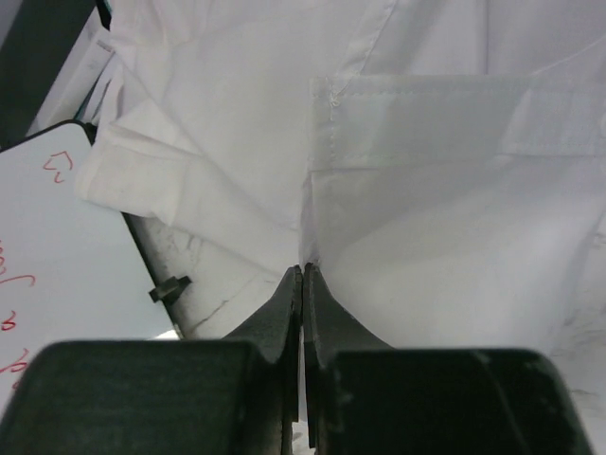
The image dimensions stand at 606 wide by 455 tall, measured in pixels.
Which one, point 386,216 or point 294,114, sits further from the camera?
point 294,114

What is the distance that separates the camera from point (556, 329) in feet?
0.676

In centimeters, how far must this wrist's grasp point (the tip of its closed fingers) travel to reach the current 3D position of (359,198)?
8.4

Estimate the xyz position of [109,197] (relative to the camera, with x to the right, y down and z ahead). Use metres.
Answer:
(-0.211, -0.033, 0.391)

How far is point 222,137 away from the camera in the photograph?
320 millimetres

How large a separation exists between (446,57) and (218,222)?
0.211 meters

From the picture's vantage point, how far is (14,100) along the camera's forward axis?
0.558 meters

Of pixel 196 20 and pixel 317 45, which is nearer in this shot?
pixel 317 45

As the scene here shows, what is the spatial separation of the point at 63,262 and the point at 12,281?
0.053 metres

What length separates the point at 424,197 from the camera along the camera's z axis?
8.62 inches

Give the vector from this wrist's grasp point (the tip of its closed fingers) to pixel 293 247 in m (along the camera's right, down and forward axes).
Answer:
(-0.011, -0.003, 0.158)

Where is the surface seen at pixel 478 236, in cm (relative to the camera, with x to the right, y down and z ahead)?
(9.9, 0.4, 21.5)

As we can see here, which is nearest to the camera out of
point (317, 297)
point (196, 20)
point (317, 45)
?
point (317, 297)

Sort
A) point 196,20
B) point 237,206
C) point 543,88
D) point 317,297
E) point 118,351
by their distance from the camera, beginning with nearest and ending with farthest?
point 118,351
point 317,297
point 543,88
point 237,206
point 196,20

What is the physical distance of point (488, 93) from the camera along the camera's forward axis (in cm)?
19.9

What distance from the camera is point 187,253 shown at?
389 millimetres

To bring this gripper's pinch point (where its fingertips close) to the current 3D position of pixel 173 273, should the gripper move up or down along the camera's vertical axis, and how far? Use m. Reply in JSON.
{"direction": "down", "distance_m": 0.030}

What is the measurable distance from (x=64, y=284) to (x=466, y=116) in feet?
1.320

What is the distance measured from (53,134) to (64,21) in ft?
0.502

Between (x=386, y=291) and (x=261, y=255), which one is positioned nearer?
(x=386, y=291)

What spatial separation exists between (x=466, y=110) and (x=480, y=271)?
9.2cm

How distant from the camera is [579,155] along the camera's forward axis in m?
0.195

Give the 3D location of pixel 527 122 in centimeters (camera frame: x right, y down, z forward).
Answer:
(11.8, -5.7, 19.7)

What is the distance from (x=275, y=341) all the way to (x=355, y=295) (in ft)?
0.467

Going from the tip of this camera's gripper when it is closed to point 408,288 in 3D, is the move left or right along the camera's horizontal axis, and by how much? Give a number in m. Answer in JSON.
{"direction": "right", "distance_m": 0.060}

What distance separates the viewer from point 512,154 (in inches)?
7.96

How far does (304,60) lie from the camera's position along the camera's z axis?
0.949 ft
